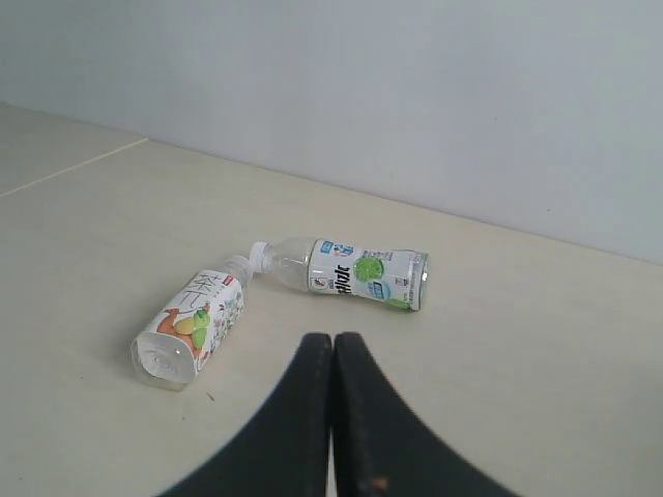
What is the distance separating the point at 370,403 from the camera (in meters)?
0.085

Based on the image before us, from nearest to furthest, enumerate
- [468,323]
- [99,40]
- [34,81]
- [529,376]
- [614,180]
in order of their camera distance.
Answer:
[529,376], [468,323], [614,180], [99,40], [34,81]

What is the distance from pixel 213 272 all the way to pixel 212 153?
20.76 inches

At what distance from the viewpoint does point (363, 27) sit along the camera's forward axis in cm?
76.1

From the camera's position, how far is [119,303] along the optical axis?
640 millimetres

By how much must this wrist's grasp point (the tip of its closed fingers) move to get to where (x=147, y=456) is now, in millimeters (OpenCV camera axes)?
(-163, 169, 337)

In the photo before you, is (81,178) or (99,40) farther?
(99,40)

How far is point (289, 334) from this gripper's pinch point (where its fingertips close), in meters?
0.479

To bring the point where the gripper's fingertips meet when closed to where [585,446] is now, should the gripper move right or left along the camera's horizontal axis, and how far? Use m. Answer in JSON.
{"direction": "right", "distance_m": 0.227}

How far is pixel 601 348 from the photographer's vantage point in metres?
0.566

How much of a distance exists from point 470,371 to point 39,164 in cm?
90.5

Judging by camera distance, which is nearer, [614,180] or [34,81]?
[614,180]

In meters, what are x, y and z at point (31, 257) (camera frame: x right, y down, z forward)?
(-0.423, 0.042, 0.732)

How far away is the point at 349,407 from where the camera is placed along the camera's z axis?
3.35 inches

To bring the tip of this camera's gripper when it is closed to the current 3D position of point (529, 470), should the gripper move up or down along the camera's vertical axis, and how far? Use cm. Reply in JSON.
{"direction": "down", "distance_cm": 17.4}

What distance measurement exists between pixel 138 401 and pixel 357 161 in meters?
0.527

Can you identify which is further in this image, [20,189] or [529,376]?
[20,189]

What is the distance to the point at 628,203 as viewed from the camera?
688 millimetres

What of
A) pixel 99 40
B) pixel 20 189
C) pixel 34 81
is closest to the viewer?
pixel 20 189

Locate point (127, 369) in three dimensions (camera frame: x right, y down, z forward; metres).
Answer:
(-0.214, 0.150, 0.546)

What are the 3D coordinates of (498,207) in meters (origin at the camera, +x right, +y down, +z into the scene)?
(0.260, -0.032, 0.788)

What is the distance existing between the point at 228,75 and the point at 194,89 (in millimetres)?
99

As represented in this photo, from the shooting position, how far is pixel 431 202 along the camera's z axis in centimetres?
84.6

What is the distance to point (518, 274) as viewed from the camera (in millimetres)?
687

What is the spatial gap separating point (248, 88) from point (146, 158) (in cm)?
27.4

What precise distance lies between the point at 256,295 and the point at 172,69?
0.568m

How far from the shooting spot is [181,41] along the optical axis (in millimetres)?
953
